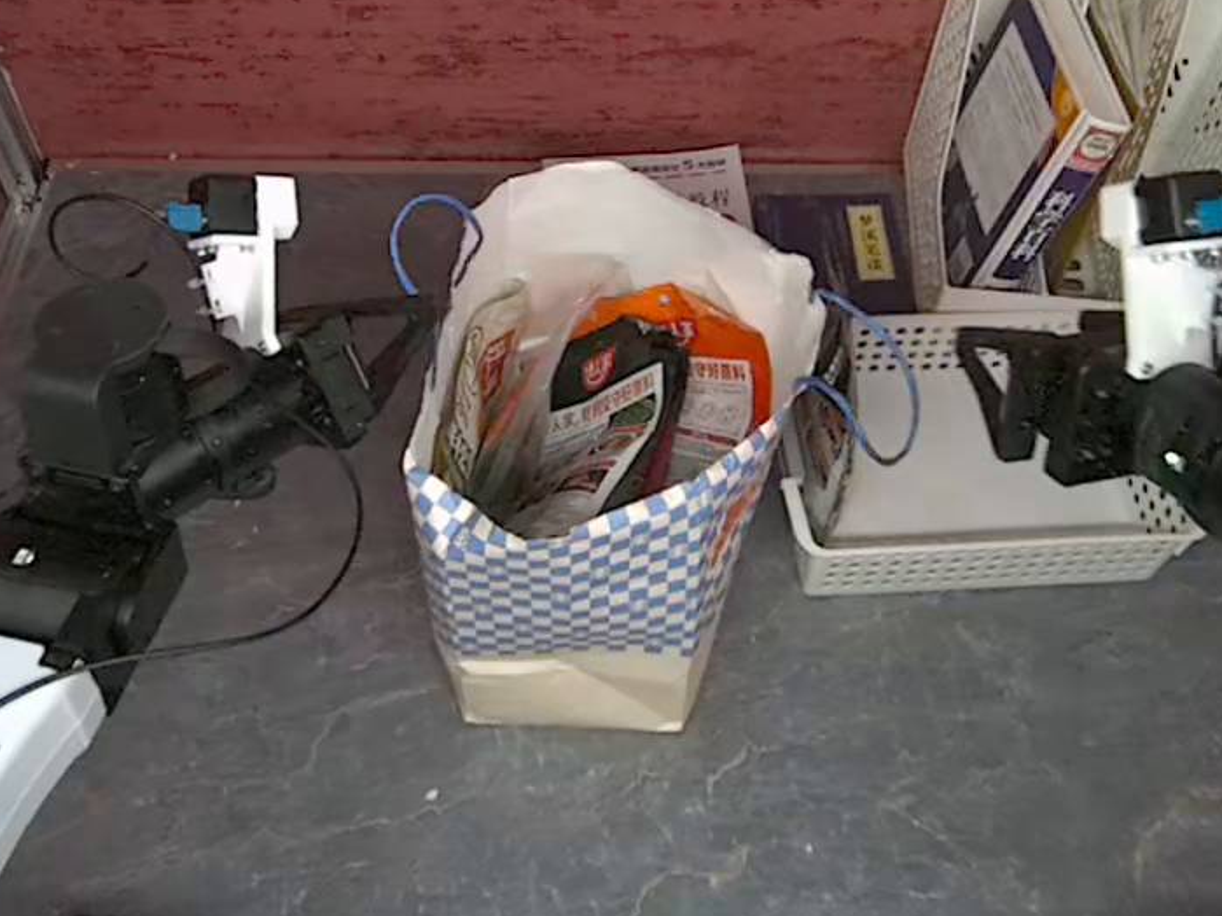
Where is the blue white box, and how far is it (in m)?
(1042, 116), 0.986 m
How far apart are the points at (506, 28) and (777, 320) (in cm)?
42.9
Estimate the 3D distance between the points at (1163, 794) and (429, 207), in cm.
64.2
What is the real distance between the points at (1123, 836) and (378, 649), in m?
0.528
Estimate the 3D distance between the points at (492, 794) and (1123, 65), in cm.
72.1
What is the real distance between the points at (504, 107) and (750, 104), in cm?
23.6
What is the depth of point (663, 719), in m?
0.879
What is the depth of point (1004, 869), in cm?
83.4
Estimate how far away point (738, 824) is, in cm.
85.1
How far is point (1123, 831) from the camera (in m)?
0.852
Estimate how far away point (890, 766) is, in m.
0.877
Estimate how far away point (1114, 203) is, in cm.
58.7
